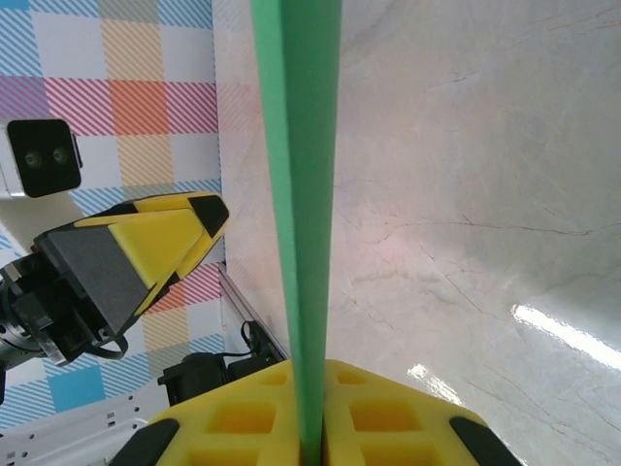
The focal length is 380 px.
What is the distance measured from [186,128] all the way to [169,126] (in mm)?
30

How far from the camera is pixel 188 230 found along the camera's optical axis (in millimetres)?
195

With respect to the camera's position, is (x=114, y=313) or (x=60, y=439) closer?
(x=114, y=313)

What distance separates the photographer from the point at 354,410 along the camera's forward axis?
0.068 meters

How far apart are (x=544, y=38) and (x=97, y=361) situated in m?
0.826

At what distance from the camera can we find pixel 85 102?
23.48 inches

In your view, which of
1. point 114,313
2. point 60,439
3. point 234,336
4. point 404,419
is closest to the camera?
point 404,419

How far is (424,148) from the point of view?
0.240 metres

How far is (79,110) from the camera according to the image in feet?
1.953

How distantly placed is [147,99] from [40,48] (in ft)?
0.510

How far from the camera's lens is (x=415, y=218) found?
0.257 m

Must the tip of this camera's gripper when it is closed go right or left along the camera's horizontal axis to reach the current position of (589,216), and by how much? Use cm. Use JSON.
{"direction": "right", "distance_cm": 12.0}

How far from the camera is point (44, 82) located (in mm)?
564

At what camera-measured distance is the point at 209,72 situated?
2.181 feet

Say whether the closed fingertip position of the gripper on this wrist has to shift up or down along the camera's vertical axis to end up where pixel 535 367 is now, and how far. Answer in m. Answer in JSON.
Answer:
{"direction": "down", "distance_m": 0.033}

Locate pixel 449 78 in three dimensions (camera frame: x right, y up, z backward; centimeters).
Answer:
(8.2, 8.9, -21.5)

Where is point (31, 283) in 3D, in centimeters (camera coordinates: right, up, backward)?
(-14.5, -2.6, -19.9)

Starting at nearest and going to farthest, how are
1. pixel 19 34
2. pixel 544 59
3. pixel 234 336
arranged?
pixel 544 59
pixel 19 34
pixel 234 336

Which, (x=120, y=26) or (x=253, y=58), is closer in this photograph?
(x=253, y=58)

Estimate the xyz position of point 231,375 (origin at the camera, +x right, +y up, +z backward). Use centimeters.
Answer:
(-9.9, -18.7, -50.6)

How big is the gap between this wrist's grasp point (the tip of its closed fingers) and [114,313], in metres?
0.140

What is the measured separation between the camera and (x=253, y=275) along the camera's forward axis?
594mm

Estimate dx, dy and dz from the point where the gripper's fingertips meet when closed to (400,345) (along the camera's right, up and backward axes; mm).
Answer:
(71, -49, -198)

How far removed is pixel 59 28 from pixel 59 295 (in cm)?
53.9

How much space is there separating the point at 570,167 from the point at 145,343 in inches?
30.94

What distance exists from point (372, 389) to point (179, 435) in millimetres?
35

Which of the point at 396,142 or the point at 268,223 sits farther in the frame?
the point at 268,223
